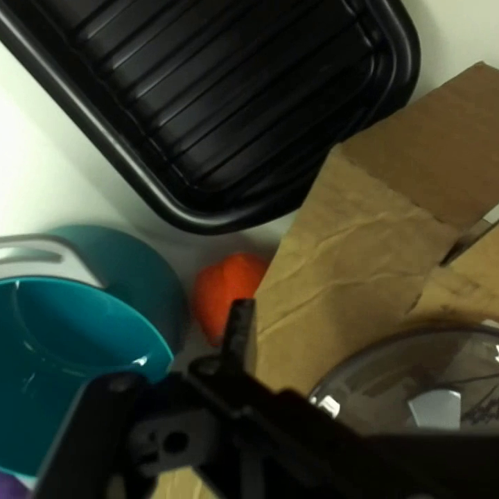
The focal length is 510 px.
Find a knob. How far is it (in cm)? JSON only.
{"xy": [434, 409], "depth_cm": 19.5}
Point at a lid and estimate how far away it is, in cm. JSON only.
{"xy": [436, 378], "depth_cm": 19.3}
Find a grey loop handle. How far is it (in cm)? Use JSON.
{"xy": [74, 266], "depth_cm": 21.1}
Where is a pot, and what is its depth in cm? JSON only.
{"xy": [41, 367], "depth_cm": 30.1}
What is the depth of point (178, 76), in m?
0.259
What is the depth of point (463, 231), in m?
0.174
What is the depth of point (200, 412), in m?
0.108
